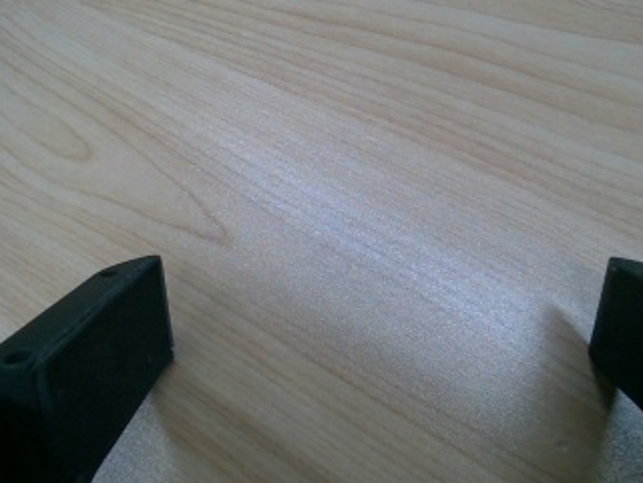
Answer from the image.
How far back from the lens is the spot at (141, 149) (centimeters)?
Approximately 12.3 cm.
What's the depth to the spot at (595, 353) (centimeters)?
Its depth is about 9.0 cm.
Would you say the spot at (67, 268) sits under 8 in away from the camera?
yes
